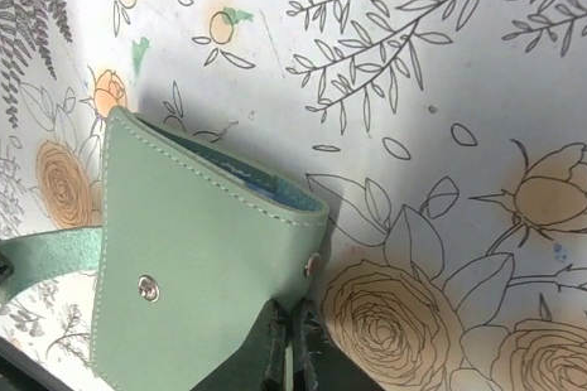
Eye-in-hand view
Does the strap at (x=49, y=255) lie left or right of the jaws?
left

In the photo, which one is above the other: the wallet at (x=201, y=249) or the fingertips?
the wallet at (x=201, y=249)

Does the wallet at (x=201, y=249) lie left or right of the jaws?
left

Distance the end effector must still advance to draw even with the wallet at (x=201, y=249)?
1.5 cm

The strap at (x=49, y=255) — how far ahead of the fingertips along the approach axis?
3.4 cm

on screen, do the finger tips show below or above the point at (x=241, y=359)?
above

